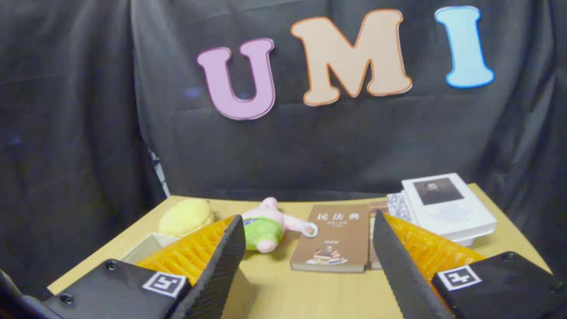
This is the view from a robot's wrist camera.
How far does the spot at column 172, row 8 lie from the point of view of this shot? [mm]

863 mm

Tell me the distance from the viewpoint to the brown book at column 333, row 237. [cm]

60.2 cm

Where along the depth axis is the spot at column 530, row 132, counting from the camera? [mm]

589 mm

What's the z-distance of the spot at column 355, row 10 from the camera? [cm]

67.6 cm

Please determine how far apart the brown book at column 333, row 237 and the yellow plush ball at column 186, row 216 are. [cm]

40.7 cm

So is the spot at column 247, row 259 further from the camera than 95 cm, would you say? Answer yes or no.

no

